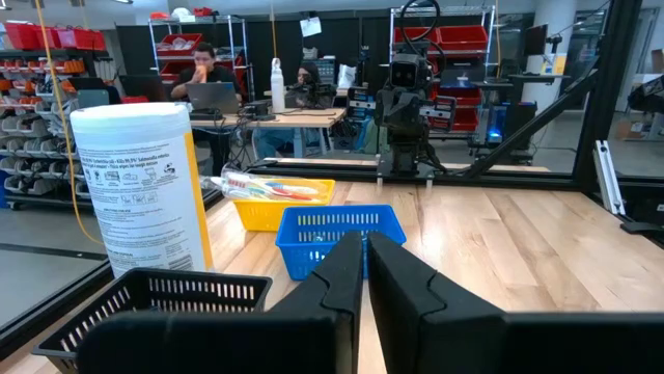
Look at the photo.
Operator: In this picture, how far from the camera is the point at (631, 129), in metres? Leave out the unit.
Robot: 3.20
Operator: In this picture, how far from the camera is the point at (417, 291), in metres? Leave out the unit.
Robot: 0.07
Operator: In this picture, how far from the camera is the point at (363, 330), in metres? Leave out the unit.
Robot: 0.33
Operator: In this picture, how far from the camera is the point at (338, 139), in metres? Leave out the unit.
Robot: 3.21
